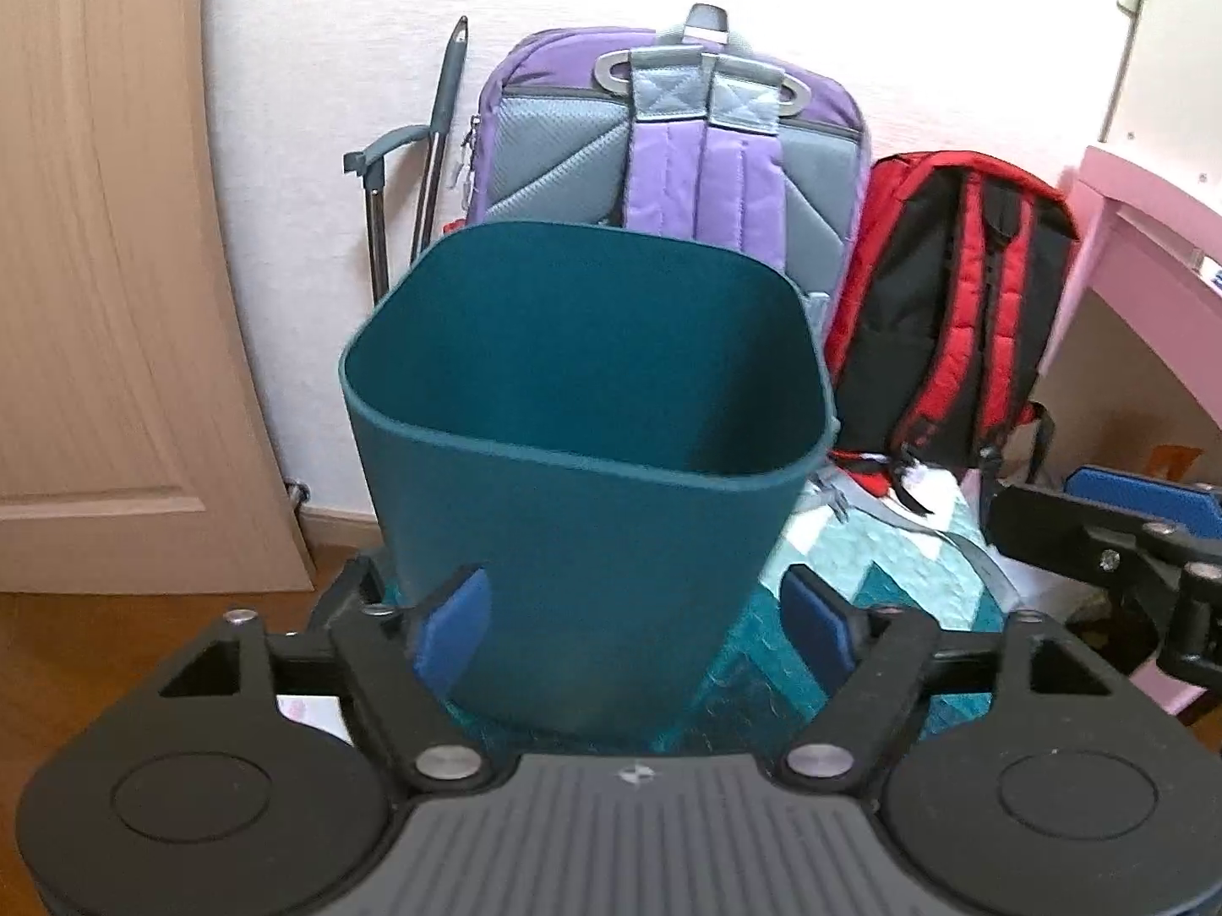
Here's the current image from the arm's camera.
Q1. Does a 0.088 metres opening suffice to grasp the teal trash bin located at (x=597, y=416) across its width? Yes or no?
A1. no

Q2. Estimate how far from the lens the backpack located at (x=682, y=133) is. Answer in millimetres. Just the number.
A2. 407

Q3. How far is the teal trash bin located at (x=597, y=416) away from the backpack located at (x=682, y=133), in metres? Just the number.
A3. 0.219

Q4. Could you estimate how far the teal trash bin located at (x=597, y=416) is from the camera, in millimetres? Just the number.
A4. 485

